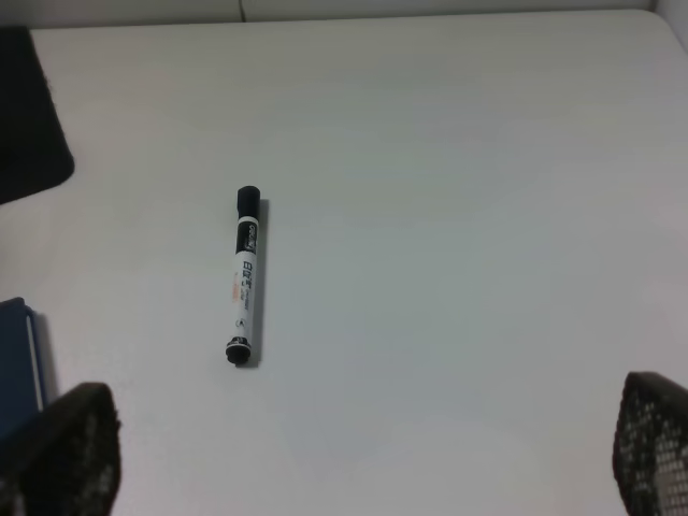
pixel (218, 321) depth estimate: 42.6 centimetres.
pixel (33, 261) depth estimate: 46.1 centimetres.
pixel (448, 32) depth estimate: 63.8 centimetres.
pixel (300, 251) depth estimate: 46.3 centimetres.
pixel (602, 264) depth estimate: 45.2 centimetres.
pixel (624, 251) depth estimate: 46.0 centimetres.
